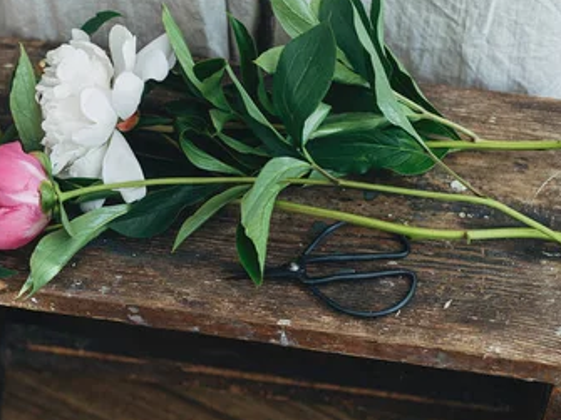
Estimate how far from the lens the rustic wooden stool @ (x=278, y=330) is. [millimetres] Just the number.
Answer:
1066
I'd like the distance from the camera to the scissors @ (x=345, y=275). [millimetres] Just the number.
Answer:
1078
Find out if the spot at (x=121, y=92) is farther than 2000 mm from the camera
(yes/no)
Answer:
no
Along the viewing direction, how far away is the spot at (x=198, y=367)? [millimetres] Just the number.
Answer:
1238
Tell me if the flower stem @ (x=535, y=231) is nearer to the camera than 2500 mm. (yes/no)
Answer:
yes
